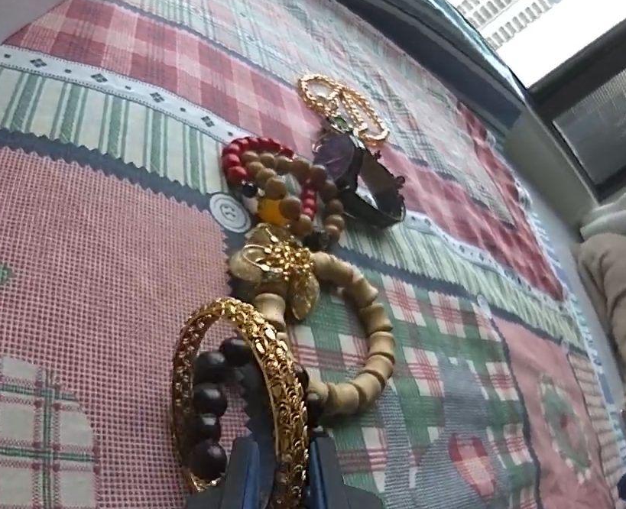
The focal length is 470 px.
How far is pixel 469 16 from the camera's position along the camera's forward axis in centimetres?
87.3

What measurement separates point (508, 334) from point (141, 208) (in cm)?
32.4

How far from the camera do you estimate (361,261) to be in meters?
0.283

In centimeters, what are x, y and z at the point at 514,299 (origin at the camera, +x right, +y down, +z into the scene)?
(20.6, 4.0, 45.3)

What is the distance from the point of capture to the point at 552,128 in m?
1.116

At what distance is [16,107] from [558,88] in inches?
46.88

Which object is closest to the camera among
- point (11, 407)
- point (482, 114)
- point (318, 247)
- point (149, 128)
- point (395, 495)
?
point (11, 407)

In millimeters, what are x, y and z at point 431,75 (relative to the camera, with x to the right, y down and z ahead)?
(200, -307, 744)

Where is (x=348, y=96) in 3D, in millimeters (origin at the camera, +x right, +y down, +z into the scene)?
(35, -153, 438)

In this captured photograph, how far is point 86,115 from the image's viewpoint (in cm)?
19.1

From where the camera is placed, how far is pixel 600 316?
2.949 ft

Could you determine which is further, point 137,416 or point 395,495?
point 395,495

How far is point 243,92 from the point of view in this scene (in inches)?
11.89

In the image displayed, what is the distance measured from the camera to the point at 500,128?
91.5cm

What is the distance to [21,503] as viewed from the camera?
93 millimetres

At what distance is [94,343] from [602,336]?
96.0 centimetres

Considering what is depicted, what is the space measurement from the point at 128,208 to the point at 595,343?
0.806 metres

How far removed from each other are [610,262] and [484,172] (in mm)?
457

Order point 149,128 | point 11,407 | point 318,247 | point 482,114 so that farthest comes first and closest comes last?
point 482,114 > point 318,247 > point 149,128 > point 11,407

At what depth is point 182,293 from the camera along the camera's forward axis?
17.7 cm

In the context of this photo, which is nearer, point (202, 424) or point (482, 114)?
point (202, 424)

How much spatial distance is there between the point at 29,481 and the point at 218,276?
0.115 meters

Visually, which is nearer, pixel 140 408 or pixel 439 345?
pixel 140 408
